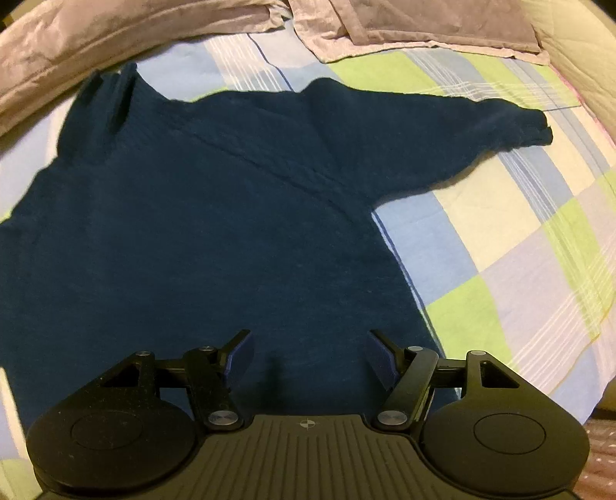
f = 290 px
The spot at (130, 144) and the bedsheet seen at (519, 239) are 449 mm apart.
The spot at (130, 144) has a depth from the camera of 256 mm.
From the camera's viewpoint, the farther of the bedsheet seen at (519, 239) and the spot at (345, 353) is the bedsheet seen at (519, 239).
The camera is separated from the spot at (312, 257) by 231 mm.
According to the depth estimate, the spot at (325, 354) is 209 mm from the camera.
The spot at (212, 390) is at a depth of 70 mm.
